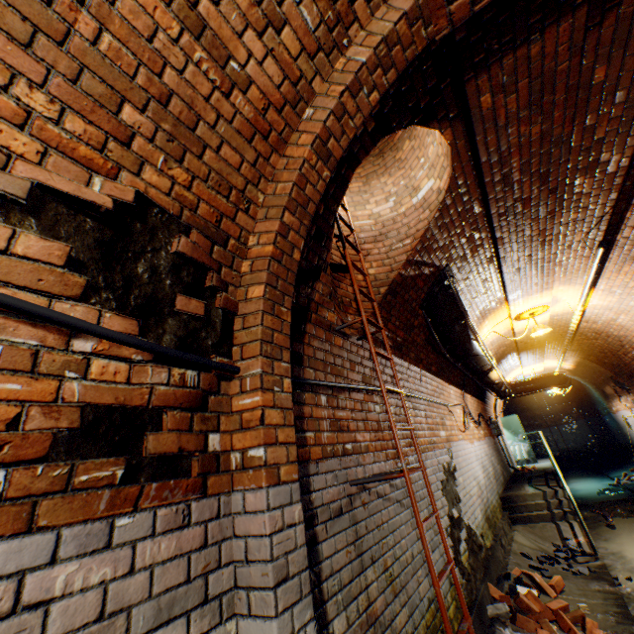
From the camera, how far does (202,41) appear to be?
155 cm

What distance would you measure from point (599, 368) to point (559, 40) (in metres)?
13.3

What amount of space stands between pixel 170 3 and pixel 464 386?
8.69 metres

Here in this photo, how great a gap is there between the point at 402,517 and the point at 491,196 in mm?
3546

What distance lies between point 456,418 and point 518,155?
5.27 meters

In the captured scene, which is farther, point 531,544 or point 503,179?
point 531,544

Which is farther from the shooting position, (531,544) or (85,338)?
(531,544)

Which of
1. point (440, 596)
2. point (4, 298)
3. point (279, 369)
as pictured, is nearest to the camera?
point (4, 298)

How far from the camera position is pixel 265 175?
80.5 inches

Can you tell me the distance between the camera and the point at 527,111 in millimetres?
2746

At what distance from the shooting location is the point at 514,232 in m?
4.36

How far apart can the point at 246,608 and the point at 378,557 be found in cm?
147

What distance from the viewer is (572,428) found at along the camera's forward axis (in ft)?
61.7

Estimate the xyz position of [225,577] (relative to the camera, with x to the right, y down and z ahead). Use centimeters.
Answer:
(-39, 112, 137)

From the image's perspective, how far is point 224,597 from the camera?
1.33 m

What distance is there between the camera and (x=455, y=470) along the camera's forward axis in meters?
5.11

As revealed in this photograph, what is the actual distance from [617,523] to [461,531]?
252 inches

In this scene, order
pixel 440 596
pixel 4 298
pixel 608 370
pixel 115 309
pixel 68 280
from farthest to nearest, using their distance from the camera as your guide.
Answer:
pixel 608 370 > pixel 440 596 > pixel 115 309 > pixel 68 280 > pixel 4 298

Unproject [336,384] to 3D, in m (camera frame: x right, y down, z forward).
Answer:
(0.16, 0.56, 2.60)

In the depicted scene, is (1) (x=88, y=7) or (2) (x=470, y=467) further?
(2) (x=470, y=467)

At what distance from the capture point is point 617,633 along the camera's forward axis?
11.6ft

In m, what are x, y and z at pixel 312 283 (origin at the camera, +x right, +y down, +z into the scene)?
(-0.04, -0.27, 2.59)

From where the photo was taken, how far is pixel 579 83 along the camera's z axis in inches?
107
